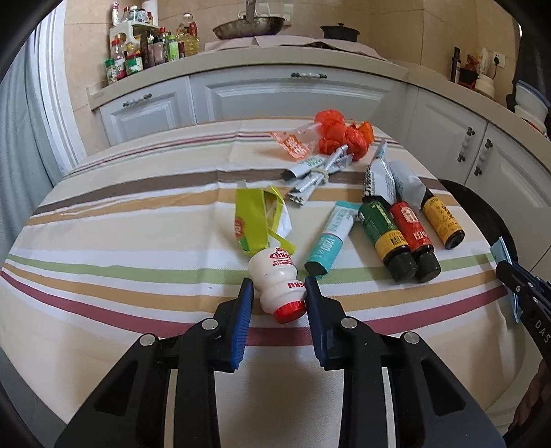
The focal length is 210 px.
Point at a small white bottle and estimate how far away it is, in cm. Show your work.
Pixel: (272, 271)
Edge pixels: (260, 292), (295, 278)
Apparent size = sqrt((295 - 260)**2 + (292 - 278)**2) = 38 px
Physical size ~ 2.0 cm
Distance = focal length * physical size / apparent size = 210 * 2.0 / 38 = 11.1 cm
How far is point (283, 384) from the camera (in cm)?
9.0
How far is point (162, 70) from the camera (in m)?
0.45
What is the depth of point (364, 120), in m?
0.69
